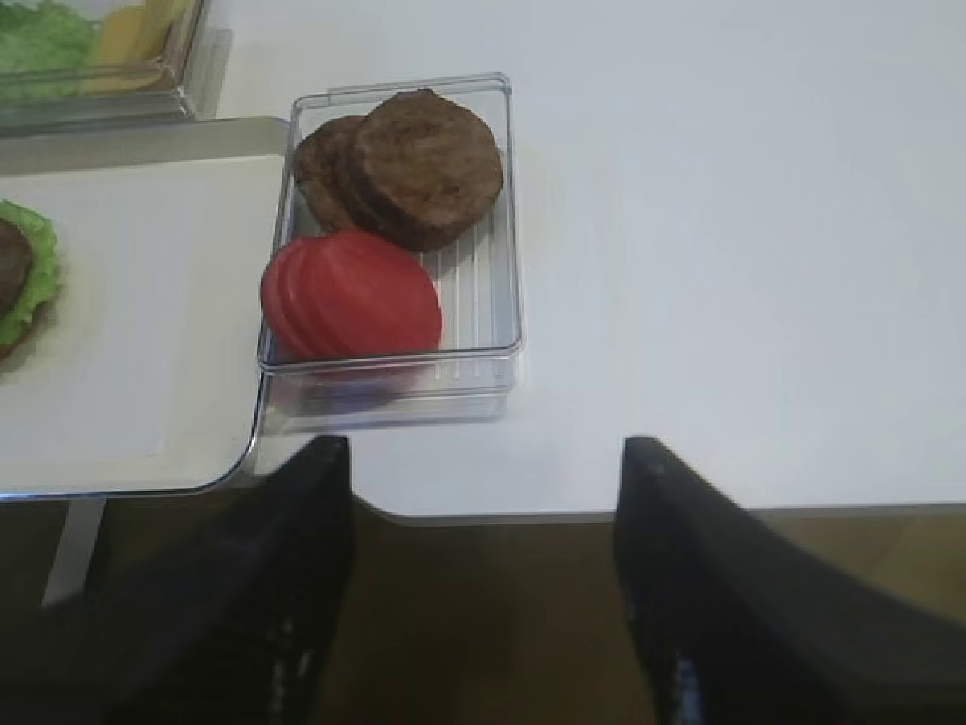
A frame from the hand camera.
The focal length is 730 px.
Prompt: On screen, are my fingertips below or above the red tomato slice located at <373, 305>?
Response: below

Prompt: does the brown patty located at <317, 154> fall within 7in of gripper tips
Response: no

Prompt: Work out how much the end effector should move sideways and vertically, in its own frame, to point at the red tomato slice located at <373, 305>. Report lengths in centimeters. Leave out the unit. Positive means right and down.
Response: -5.6, 5.5

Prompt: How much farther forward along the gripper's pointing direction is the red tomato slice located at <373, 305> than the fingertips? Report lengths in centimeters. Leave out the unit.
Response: 25.3

